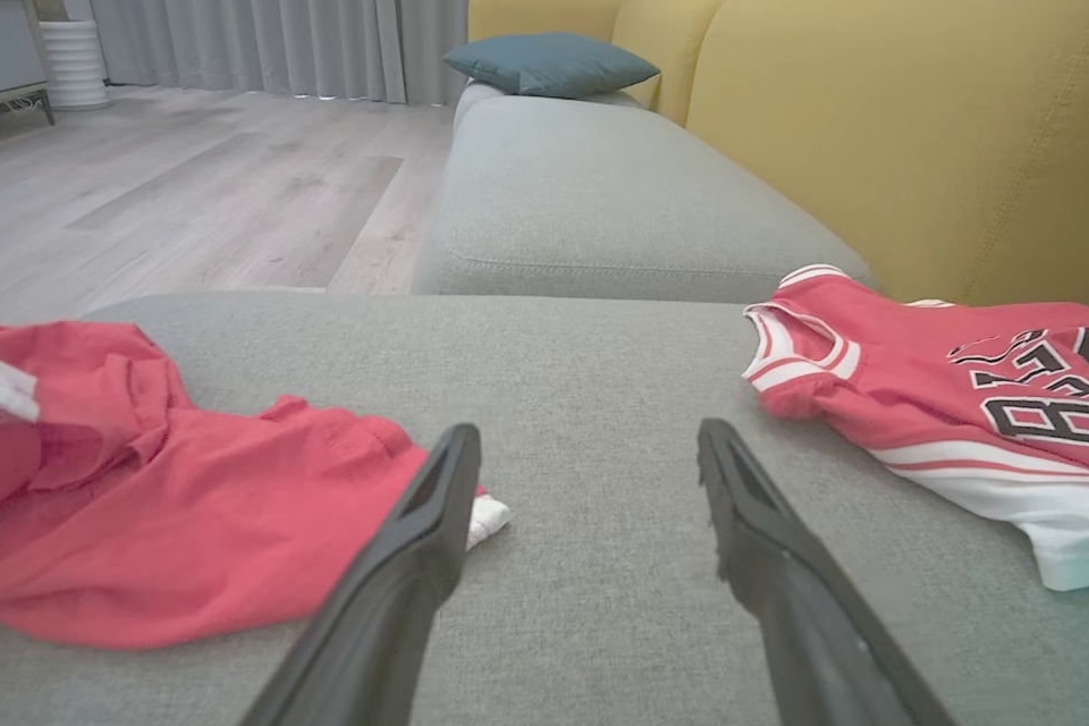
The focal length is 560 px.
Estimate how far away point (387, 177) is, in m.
1.967
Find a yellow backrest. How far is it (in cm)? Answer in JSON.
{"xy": [1001, 115], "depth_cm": 56.3}
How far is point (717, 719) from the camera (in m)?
0.177
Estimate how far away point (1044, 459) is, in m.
0.249
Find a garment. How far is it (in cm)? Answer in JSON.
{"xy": [1066, 415], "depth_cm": 26.0}
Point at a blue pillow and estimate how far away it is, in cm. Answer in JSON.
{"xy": [557, 64], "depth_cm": 151.0}
